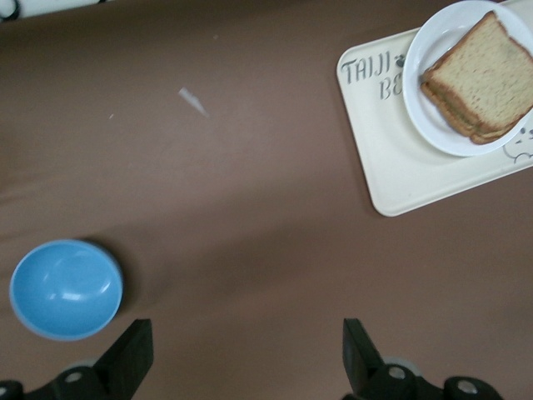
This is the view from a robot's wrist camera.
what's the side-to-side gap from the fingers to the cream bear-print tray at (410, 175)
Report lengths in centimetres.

right: 23.7 cm

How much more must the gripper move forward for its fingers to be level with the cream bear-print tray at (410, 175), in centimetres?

about 36.2 cm

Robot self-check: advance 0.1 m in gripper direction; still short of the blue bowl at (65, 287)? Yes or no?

yes

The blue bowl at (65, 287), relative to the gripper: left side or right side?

left

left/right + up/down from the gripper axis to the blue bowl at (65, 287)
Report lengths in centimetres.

left: 28.0 cm, then down: 8.3 cm

